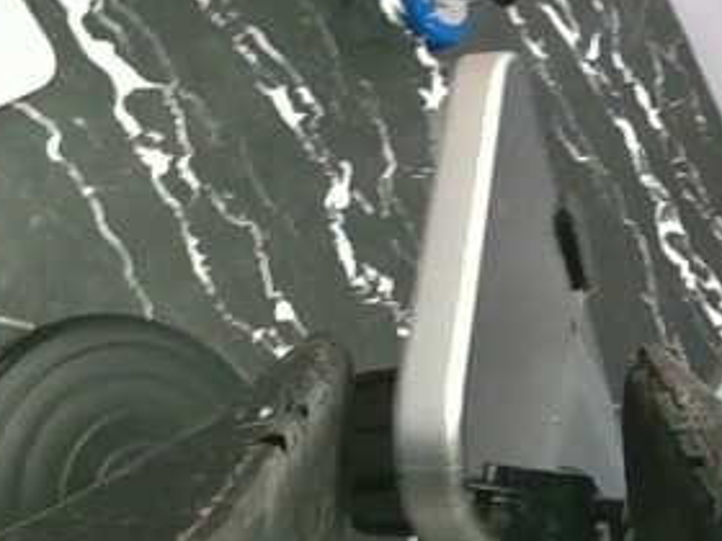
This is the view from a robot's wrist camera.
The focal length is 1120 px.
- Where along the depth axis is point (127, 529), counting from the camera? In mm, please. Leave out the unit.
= 86
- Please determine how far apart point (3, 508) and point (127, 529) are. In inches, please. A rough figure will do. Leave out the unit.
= 9
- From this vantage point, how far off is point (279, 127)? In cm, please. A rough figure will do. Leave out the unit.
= 42
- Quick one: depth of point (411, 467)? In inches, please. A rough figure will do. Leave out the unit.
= 5
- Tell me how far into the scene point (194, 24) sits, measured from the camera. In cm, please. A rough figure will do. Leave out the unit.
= 41
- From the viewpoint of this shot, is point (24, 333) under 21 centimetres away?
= no
